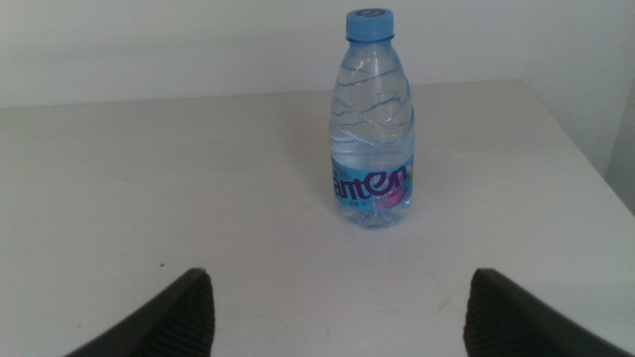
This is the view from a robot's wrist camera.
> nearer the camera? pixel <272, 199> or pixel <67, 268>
Pixel <67, 268>
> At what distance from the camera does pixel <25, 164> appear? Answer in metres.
About 0.516 metres
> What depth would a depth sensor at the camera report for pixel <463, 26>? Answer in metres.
About 0.569 metres
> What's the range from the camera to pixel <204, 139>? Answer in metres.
About 0.533 metres
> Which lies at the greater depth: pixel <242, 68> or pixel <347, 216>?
Pixel <242, 68>
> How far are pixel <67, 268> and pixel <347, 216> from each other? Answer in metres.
About 0.229 metres
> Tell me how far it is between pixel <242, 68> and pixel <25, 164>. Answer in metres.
About 0.287 metres
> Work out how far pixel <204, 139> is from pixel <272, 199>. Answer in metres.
About 0.162 metres
